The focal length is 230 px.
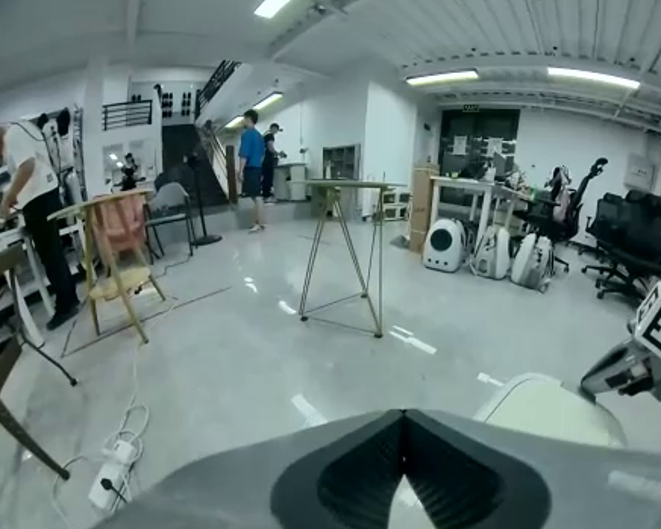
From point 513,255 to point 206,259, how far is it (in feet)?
9.237

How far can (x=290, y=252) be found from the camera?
2.344 m

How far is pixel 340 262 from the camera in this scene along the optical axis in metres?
1.974

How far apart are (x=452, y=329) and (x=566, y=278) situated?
1732 millimetres

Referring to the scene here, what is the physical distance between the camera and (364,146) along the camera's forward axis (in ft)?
11.534

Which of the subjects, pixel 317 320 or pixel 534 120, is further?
pixel 534 120

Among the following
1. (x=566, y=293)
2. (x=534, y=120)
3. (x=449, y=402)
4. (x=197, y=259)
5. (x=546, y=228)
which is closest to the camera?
(x=449, y=402)

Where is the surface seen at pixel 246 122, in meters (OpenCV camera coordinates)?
(-1.163, -1.849, 2.864)

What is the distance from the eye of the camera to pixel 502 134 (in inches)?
132.08

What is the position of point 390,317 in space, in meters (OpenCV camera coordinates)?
(0.305, 0.277, 1.141)

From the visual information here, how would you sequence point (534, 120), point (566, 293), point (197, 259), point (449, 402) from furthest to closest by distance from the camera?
point (534, 120) → point (197, 259) → point (566, 293) → point (449, 402)

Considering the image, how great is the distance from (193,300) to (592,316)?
269.3 centimetres

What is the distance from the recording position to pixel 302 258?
2.121 metres

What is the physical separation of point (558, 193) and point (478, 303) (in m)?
2.304

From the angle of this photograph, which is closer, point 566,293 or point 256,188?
point 566,293

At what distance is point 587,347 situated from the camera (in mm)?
659

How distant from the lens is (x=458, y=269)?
5.679 ft

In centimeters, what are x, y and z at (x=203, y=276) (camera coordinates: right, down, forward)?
(-102.6, 8.0, 184.4)

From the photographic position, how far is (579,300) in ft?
3.532

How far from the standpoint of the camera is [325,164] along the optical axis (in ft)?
13.926

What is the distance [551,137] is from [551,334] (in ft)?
13.763

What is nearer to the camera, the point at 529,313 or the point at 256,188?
the point at 529,313

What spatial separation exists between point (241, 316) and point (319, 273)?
2.237ft
